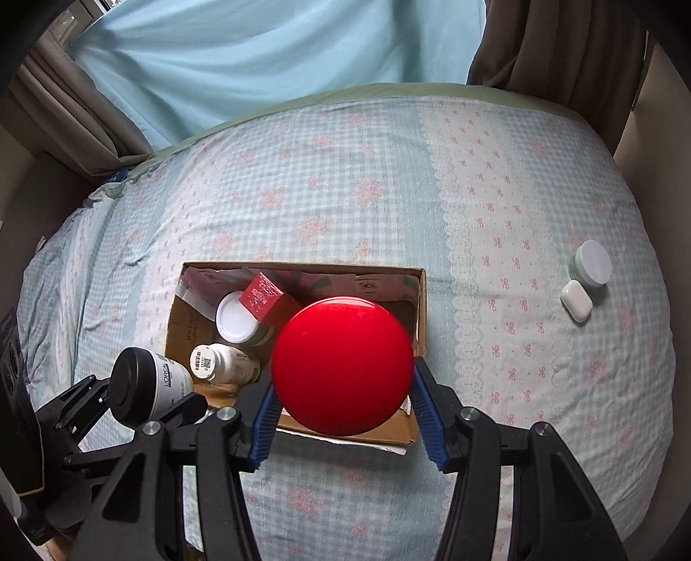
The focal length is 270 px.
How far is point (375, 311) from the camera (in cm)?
9.6
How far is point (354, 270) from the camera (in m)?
0.27
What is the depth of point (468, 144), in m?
0.38
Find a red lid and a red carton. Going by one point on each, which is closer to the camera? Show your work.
Red lid: at (341, 359), depth ≈ 9.4 cm
Red carton: at (270, 304), depth ≈ 26.5 cm
Comparison: 9.4 < 26.5
Answer: red lid
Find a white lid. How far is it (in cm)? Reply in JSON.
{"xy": [236, 324], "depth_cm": 31.9}
